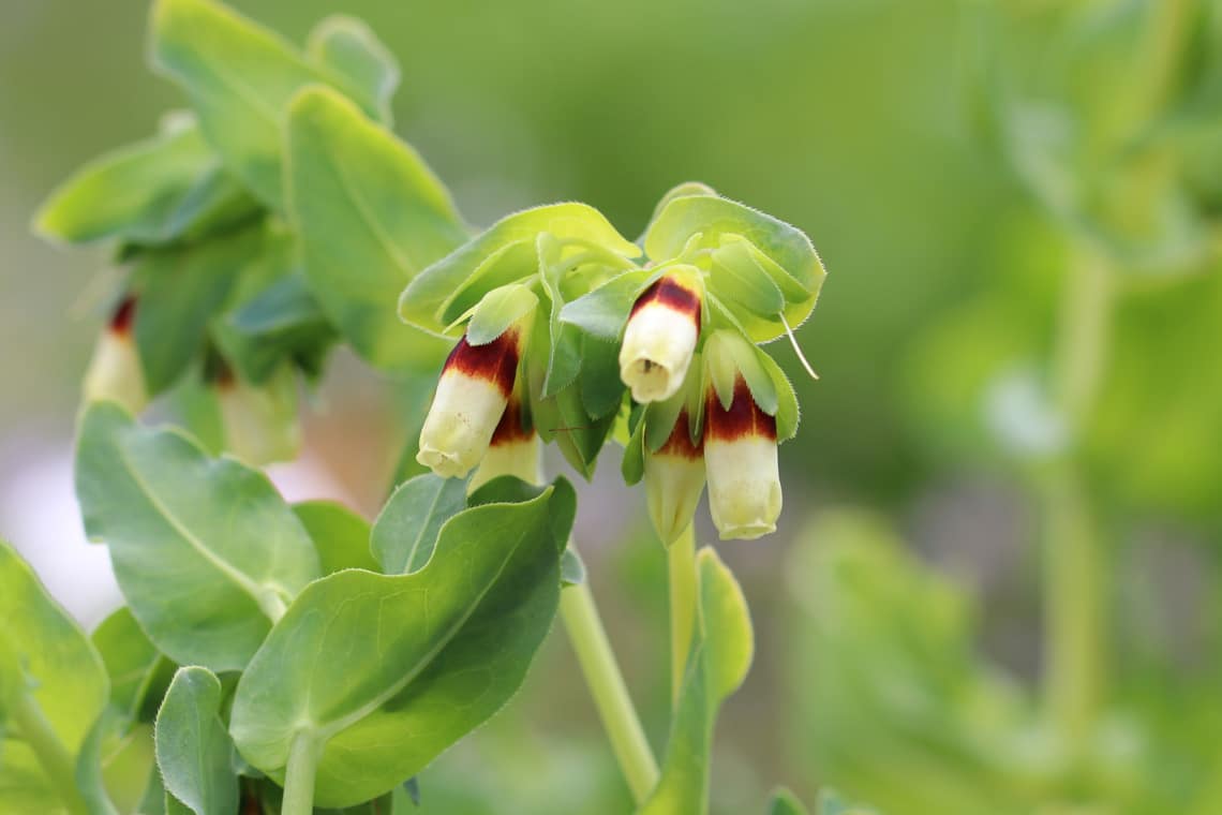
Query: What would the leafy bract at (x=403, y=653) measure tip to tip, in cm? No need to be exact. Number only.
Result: 5
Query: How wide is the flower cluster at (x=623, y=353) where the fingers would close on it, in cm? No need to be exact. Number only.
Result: 4
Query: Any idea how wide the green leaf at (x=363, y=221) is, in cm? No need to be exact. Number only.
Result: 2
